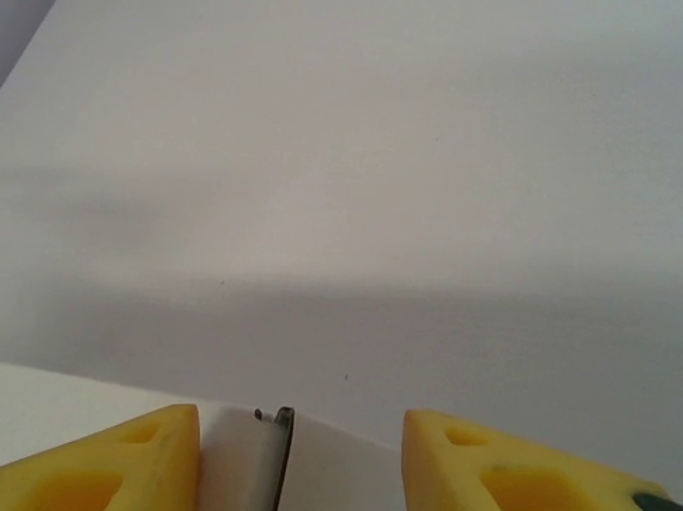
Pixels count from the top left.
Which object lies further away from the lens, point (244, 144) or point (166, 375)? point (244, 144)
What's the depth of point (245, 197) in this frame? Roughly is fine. Depth: 274 mm.
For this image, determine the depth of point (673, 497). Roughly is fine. I'd estimate 142 mm.
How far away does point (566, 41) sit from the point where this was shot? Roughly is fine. The camera is 214 mm from point (566, 41).
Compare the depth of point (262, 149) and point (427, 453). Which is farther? Farther: point (262, 149)
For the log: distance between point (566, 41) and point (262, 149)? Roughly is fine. It's about 149 mm.
